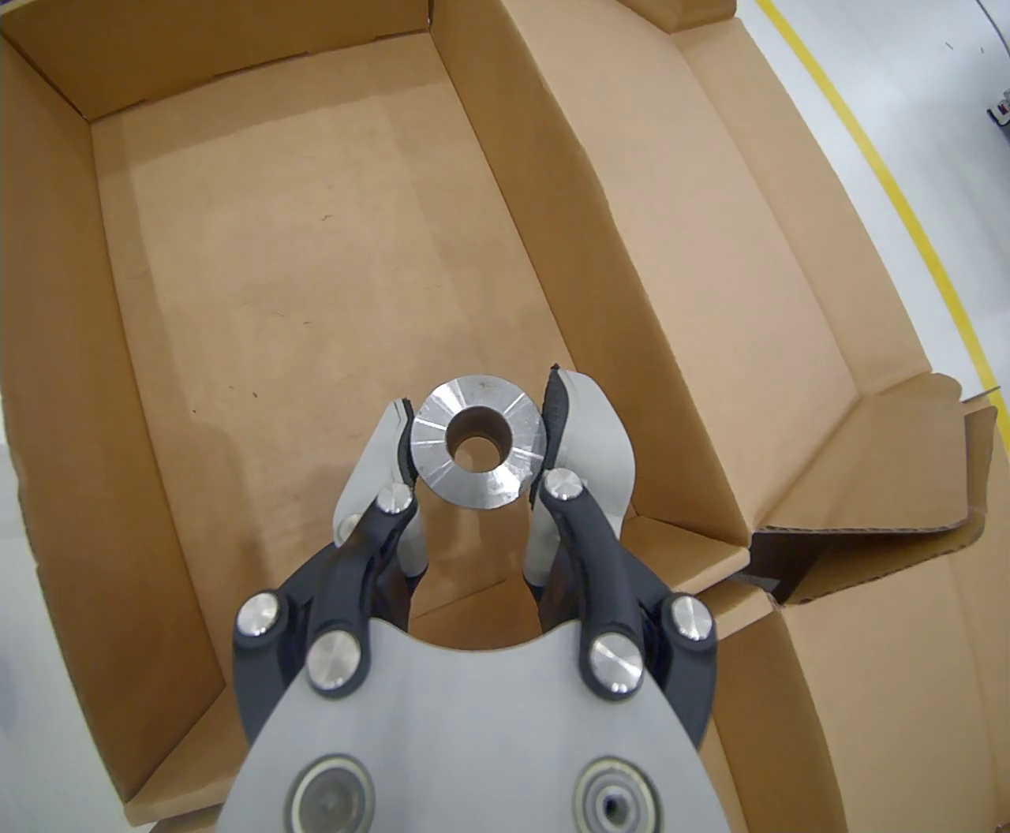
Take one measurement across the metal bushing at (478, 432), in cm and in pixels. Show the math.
Real span ≈ 3.9 cm
Endpoints: (478, 375), (478, 509)
Apparent span = 509 − 375 = 134 px
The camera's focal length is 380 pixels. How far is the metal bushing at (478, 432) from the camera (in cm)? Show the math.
Depth = focal length × real span / apparent span = 380 × 3.9 / 134 = 11.1 cm
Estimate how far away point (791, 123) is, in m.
0.259
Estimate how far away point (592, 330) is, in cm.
17.0
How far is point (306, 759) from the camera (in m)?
0.047
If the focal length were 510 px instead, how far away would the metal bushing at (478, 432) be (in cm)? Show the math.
Depth = focal length × real span / apparent span = 510 × 3.9 / 134 = 14.8 cm
